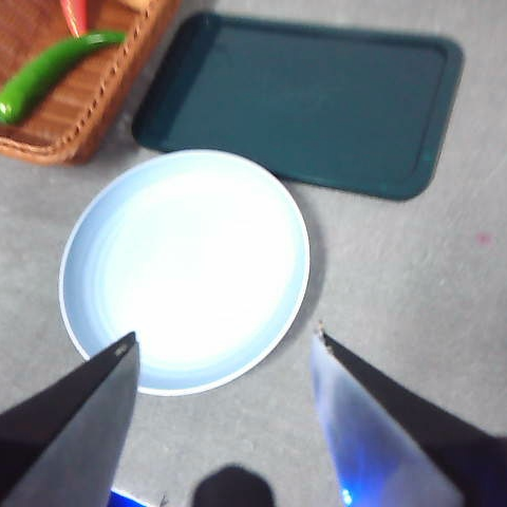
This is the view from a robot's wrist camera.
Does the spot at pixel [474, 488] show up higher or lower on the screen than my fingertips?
lower

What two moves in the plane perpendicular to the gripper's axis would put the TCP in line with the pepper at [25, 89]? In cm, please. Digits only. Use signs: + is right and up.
-18.9, 5.2

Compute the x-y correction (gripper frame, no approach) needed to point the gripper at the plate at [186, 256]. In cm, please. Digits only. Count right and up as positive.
-3.3, -7.3

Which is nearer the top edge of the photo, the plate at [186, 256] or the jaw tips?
the plate at [186, 256]

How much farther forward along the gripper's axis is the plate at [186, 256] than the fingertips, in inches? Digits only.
10.3

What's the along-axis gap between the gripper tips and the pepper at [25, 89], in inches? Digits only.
14.7

